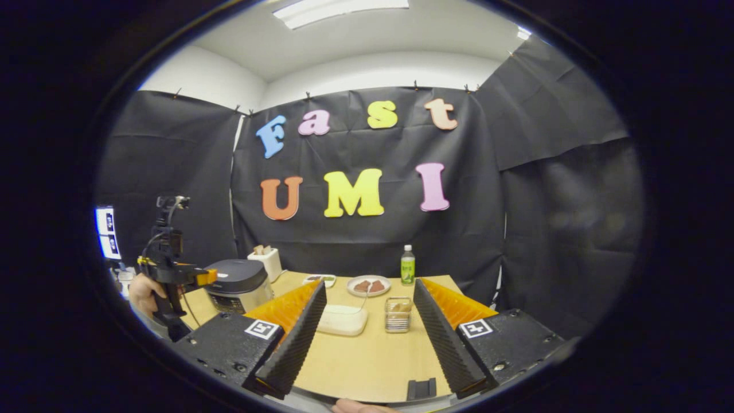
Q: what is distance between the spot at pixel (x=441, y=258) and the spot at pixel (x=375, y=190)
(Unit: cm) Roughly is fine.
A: approximately 60 cm
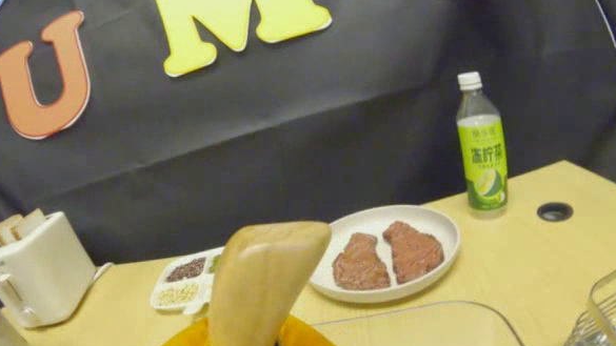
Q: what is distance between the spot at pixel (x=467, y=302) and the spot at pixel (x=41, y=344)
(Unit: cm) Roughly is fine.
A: approximately 57 cm
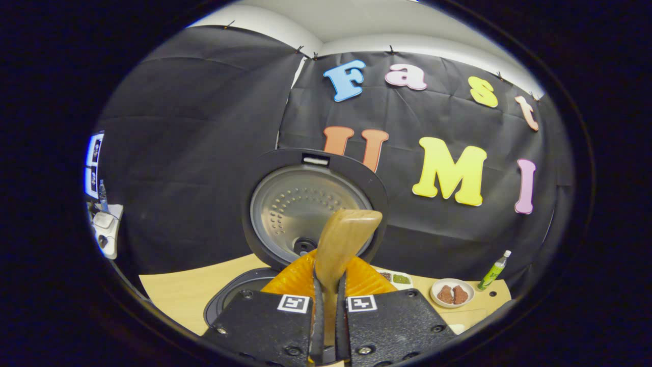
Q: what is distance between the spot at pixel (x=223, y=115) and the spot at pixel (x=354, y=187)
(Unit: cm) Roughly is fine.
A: approximately 80 cm
